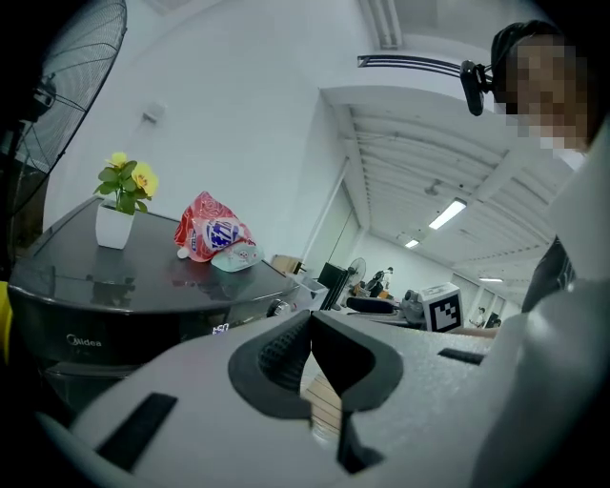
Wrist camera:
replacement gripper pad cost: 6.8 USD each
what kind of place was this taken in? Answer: a large indoor room with white walls
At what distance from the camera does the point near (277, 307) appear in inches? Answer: 13.8 inches.
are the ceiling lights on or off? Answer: The ceiling lights are on.
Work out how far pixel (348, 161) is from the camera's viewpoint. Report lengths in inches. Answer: 81.5 inches.
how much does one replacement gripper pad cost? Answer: One replacement gripper pad costs 6.8 USD.
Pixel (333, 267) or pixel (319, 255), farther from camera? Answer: Pixel (319, 255).
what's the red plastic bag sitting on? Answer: the dark glossy Midea appliance
